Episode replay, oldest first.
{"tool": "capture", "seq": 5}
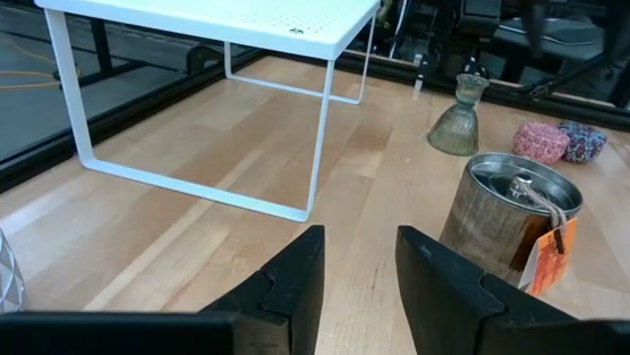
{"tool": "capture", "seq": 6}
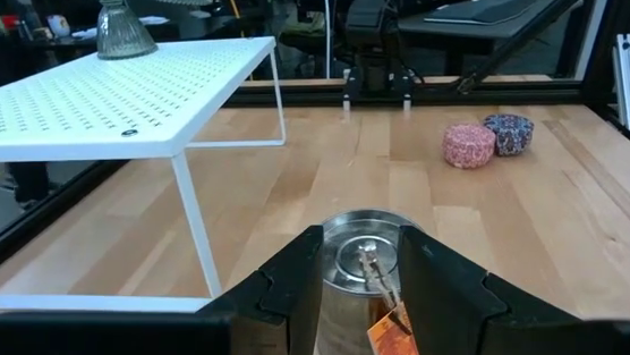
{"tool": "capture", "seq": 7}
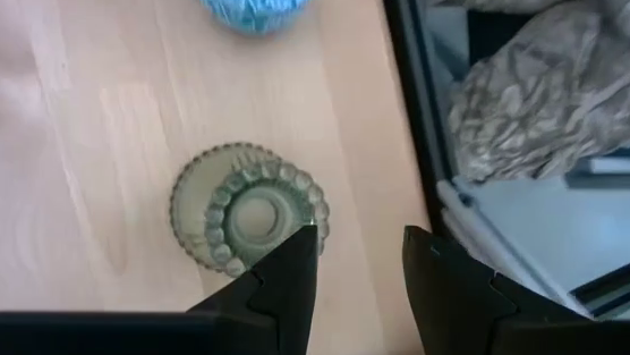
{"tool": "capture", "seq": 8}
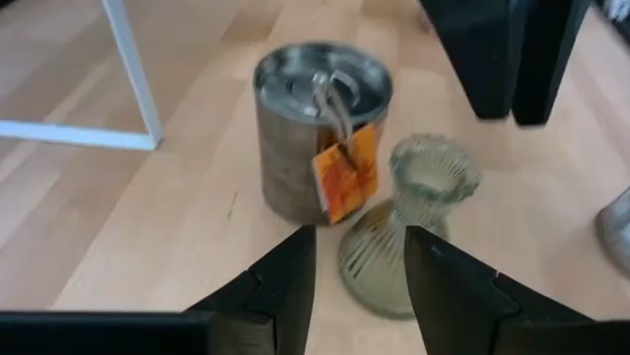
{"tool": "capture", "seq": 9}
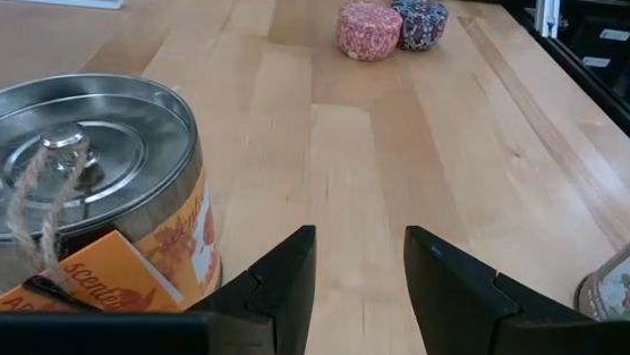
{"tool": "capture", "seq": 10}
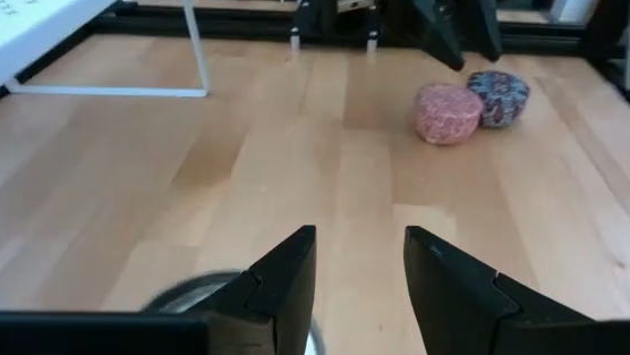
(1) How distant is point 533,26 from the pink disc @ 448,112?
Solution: About 334 millimetres
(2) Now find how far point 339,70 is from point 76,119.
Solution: About 306 millimetres
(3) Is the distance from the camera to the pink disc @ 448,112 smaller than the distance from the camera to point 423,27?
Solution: No
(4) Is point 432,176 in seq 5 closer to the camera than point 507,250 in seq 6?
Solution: No
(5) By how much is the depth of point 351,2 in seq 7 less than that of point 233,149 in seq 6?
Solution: 340 millimetres
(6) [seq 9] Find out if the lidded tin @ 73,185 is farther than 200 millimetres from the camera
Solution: No
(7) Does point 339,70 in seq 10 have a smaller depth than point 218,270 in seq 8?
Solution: No
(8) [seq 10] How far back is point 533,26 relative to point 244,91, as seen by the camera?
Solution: About 100 millimetres
